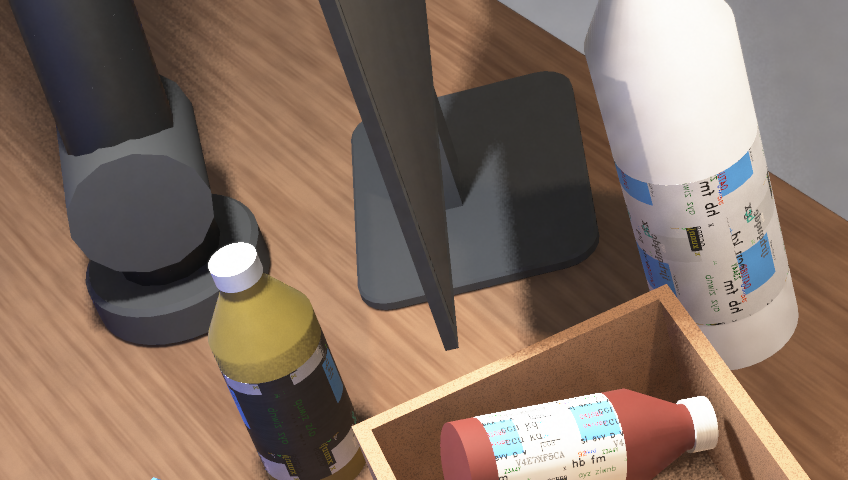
- Ranking the monitor at (x=486, y=165) and the spot at (x=252, y=361) by distance from the camera, which comes out farther?
= monitor at (x=486, y=165)
- Give the depth of the bottle at (x=579, y=439) relative to the camera. Use feet. Leave out the unit.
= 3.9
- Find the depth of the spot at (x=633, y=290). Use feet. Leave out the unit.
= 4.8
- distance camera the spot at (x=23, y=113)
Use feet. Leave out the unit.
= 6.0
